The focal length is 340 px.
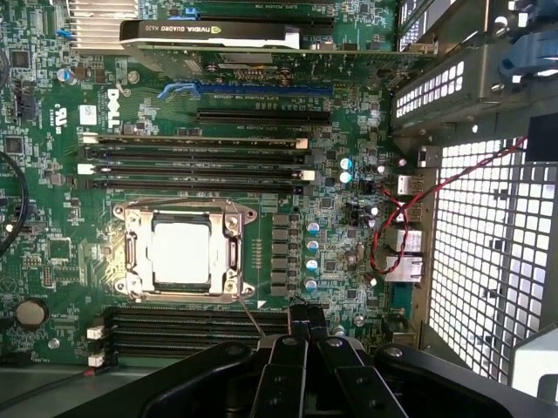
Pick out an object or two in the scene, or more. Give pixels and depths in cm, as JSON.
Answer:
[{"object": "cpu", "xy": [182, 252], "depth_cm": 24.1}, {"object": "socket", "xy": [131, 252], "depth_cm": 24.3}]

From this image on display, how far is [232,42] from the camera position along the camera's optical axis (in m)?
0.166

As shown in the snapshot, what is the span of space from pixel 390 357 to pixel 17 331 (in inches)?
11.15

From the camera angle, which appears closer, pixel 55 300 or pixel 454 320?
pixel 454 320

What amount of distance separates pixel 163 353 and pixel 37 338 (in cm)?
9.7

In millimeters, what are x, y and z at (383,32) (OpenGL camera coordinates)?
(71, 123, -232)

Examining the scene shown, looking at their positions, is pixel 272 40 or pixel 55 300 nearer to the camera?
pixel 272 40

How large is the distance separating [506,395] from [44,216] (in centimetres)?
28.1

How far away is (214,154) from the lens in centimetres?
23.7

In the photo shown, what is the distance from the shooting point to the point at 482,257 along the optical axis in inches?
6.33

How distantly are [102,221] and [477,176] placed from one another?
0.786ft

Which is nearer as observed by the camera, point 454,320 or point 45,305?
point 454,320

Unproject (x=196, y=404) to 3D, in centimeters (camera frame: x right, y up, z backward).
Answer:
(-2.1, -5.0, -8.9)

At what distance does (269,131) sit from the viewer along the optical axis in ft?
0.782

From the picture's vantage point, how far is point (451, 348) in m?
0.188

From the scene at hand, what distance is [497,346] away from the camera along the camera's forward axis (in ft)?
0.487

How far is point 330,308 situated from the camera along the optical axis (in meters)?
0.254

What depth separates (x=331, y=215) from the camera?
9.68 inches
